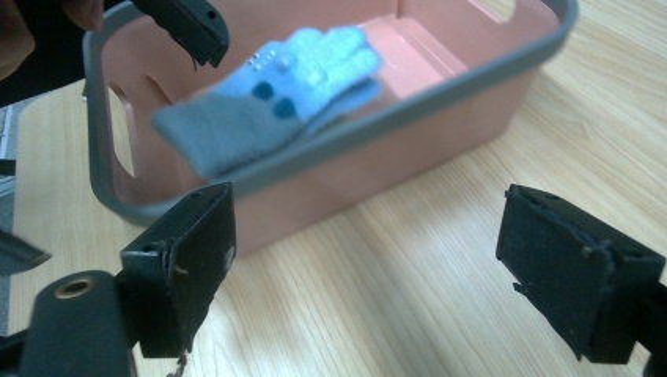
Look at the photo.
Tell me: point (x=208, y=25) or point (x=406, y=226), which is nearer the camera?
Point (x=208, y=25)
So how far away from us is point (x=151, y=151) in this picture (inches)? Round it.
About 10 in
What distance separates point (x=274, y=49) from the camera (inches)? Round it.
About 9 in
